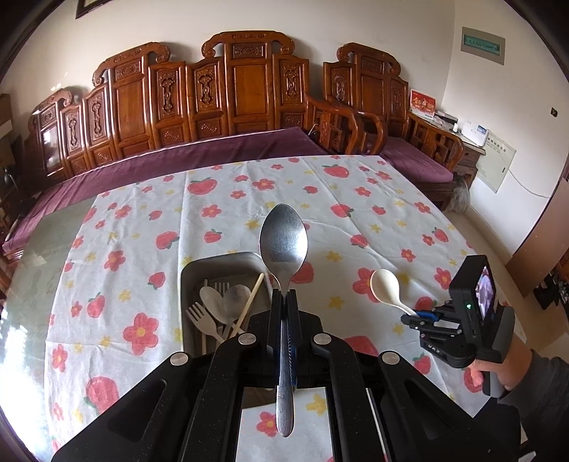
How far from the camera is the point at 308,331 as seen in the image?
0.296 ft

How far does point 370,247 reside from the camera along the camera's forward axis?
408 mm

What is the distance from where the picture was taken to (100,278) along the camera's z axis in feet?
1.036

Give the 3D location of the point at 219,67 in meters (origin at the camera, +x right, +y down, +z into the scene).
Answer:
(-0.354, -0.957, 0.877)

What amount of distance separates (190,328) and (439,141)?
5.222 ft

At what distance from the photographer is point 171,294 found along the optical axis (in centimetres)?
31.6

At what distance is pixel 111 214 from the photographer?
1.466 ft

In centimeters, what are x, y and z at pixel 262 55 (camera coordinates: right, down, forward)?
(-12.2, -104.2, 88.9)

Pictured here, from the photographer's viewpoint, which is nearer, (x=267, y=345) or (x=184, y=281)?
(x=267, y=345)

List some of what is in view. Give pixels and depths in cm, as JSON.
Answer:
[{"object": "pale fork", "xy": [199, 316], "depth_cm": 26.5}, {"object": "grey utensil tray", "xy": [189, 277], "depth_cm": 29.5}, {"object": "metal spoon", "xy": [283, 242], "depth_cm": 13.2}]

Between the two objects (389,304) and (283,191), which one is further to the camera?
(283,191)

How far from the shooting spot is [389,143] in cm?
115.2

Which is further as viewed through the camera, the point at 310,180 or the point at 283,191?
the point at 310,180

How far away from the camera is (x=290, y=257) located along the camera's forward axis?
0.130 metres

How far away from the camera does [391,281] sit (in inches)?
13.09

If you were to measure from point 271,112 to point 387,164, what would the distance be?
2.478ft

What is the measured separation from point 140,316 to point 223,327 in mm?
147

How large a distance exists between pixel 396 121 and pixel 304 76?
2.487ft
